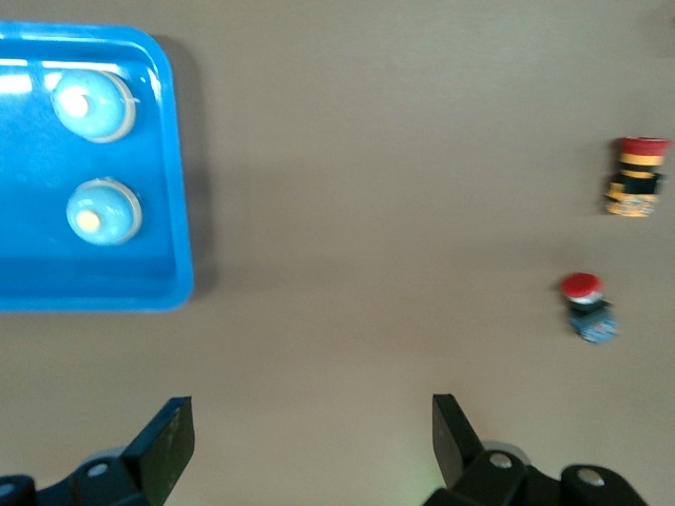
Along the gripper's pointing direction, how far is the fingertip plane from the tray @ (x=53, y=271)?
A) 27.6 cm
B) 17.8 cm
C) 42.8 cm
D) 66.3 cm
A

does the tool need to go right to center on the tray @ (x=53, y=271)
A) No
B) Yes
A

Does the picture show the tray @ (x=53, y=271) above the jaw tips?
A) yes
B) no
A

